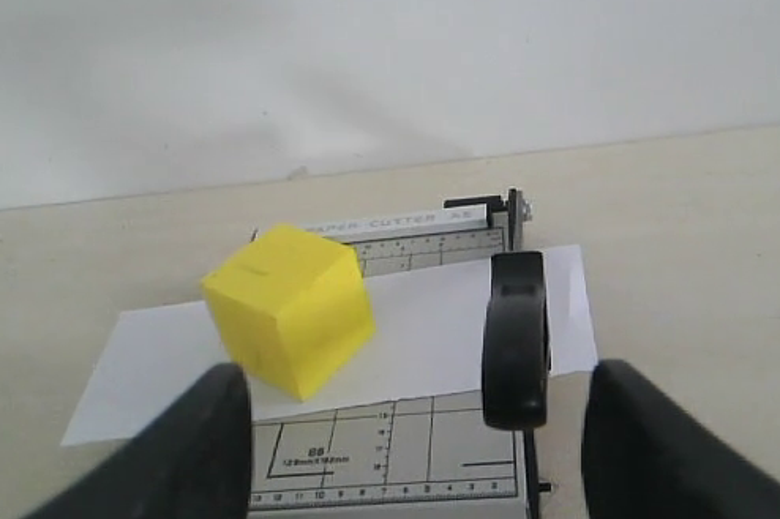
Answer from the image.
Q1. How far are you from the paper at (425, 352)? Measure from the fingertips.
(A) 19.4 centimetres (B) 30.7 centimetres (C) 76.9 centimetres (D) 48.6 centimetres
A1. (B) 30.7 centimetres

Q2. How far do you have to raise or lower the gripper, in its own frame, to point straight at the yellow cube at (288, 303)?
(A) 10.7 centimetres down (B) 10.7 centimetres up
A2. (A) 10.7 centimetres down

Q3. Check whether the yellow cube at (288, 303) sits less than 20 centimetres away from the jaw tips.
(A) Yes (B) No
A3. (B) No

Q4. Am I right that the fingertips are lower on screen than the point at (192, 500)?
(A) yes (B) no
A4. (B) no

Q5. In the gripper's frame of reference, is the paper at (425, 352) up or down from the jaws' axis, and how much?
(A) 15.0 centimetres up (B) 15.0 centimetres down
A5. (B) 15.0 centimetres down

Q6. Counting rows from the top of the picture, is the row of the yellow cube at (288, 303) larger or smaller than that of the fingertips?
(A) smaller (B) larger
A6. (A) smaller

